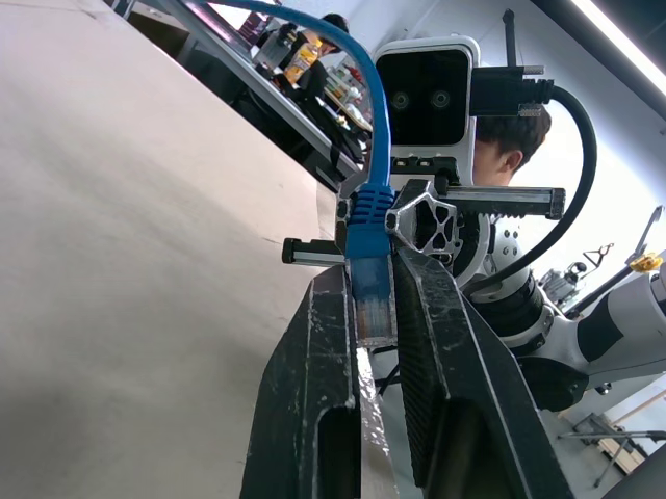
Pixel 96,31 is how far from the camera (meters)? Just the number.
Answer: 0.420
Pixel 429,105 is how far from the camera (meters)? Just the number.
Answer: 0.180
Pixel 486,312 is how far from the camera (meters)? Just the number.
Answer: 0.302
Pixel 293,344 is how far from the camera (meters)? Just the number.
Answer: 0.067
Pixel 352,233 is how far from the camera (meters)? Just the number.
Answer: 0.098
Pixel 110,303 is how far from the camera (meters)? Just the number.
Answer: 0.178
